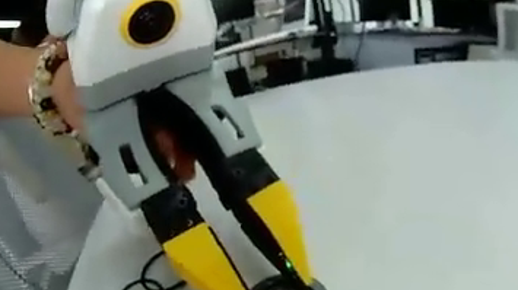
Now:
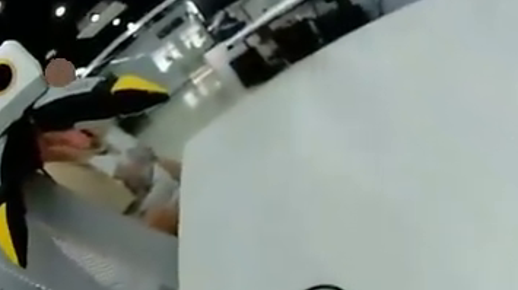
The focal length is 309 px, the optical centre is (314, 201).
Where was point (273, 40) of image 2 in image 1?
[265, 67]
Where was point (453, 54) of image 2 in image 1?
[381, 115]
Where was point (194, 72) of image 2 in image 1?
hidden
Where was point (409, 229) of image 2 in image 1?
hidden
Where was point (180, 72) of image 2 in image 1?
hidden
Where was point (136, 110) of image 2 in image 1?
moved
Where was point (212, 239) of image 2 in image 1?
hidden
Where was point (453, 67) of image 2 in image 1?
[373, 124]
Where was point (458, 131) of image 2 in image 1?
[343, 169]
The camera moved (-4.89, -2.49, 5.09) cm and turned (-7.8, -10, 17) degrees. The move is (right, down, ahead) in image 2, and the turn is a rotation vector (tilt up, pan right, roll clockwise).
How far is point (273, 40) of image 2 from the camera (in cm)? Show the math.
Match in image 1: (265, 67)
Lens distortion: too large to triangulate
Depth ~ 372.0 cm
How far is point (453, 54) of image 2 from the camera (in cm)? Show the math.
Match in image 1: (381, 115)
Lens distortion: too large to triangulate
Depth ~ 28.9 cm
